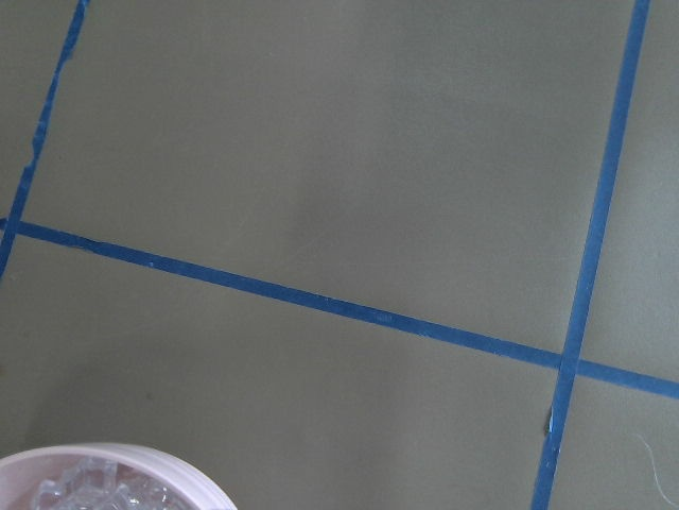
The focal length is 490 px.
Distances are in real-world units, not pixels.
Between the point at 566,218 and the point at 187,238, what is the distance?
0.844 feet

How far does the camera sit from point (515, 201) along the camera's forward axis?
32.7cm

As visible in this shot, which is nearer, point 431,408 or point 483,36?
point 431,408

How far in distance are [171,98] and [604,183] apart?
0.307 metres

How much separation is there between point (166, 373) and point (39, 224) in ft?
0.476

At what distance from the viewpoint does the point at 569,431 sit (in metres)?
0.308

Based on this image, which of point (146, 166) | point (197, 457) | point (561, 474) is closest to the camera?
point (561, 474)

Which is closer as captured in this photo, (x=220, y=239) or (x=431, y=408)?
(x=431, y=408)

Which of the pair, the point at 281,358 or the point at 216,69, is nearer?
the point at 281,358

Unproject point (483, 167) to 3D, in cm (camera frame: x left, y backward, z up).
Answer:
(-9.6, -33.1, 5.8)

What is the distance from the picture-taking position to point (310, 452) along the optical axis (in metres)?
0.321

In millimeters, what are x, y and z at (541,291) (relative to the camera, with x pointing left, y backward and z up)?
(-130, -319, -25)

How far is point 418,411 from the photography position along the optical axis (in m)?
0.318

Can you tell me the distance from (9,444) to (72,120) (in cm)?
23.6

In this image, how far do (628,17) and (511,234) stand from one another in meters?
0.170

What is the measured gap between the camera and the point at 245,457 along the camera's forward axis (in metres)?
0.325

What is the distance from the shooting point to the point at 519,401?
313 mm

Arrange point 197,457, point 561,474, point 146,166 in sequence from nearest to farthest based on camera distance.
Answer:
point 561,474 < point 197,457 < point 146,166

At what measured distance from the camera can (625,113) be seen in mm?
326

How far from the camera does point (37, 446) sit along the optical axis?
13.34 inches

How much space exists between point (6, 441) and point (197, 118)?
26.4 cm

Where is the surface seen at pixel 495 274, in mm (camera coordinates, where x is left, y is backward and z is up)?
(-102, -322, -14)

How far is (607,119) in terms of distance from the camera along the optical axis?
327 mm
